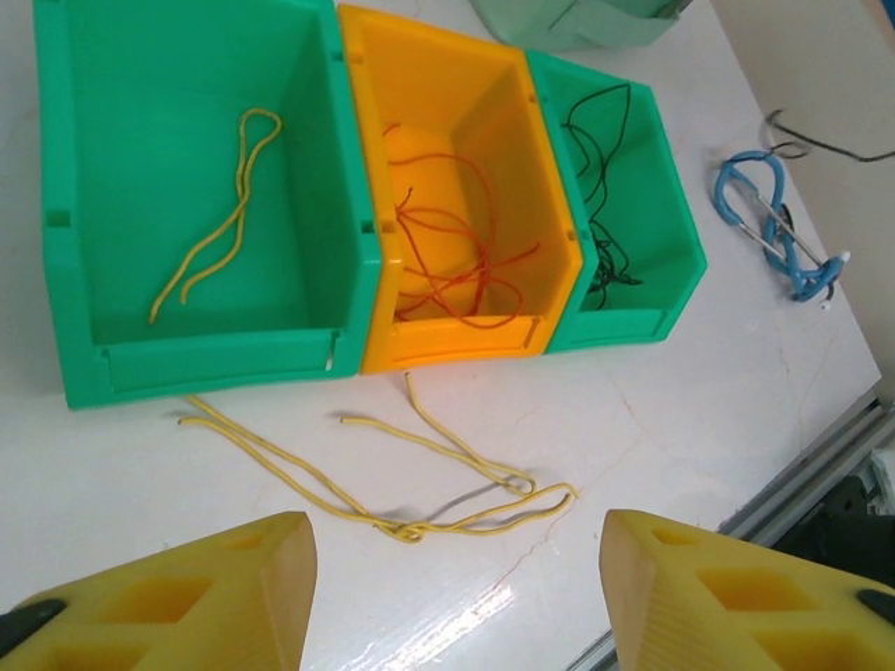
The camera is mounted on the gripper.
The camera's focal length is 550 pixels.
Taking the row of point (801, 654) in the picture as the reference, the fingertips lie above it.
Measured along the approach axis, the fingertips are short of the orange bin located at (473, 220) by 295mm.
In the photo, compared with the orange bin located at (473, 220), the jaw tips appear lower.
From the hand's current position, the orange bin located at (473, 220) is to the right.
